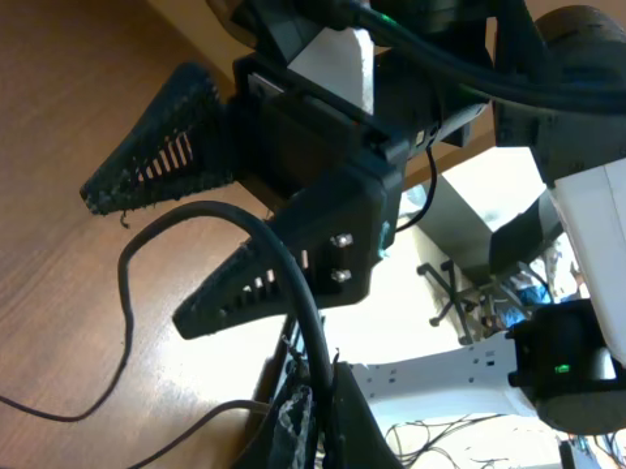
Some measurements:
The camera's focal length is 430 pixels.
In this image, is pixel [521, 326] over 15 cm away from the camera?
a) Yes b) No
Answer: a
Straight-line distance, pixel [44, 103] to pixel [521, 326]?
a) 235.7 cm b) 121.6 cm c) 62.7 cm
Answer: c
90 cm — is pixel [111, 84] closer than that to the camera?
a) Yes b) No
Answer: a
Let me check the distance from pixel [462, 224] to pixel [196, 323].
a) 621.7 cm b) 307.9 cm c) 883.4 cm d) 437.5 cm
Answer: b
I'm wondering how far pixel [111, 84] is from pixel [107, 172].
a) 55.5 cm b) 97.3 cm
Answer: a
Which of pixel [395, 371] and pixel [462, 224] is the camera farther from?
a) pixel [395, 371] b) pixel [462, 224]
Answer: b
